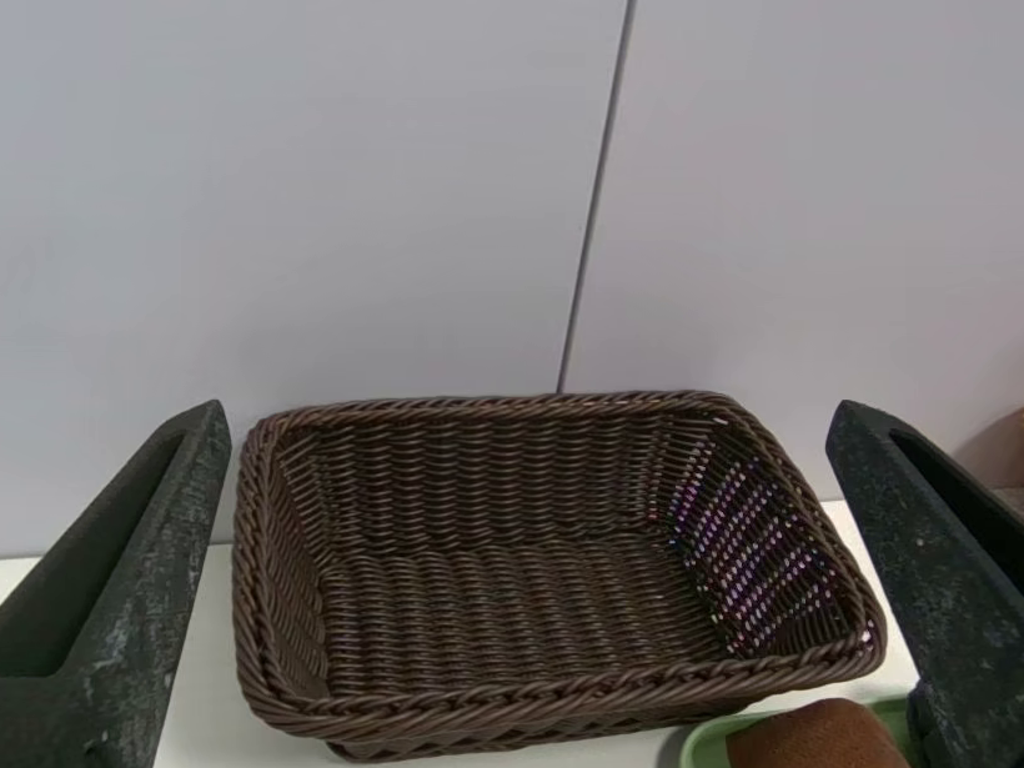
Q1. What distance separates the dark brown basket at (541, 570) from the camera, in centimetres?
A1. Looks like 50.3 centimetres.

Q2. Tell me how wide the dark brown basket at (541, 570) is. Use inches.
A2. That'd be about 7.4 inches.

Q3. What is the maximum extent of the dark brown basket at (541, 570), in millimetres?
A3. Approximately 303 millimetres.

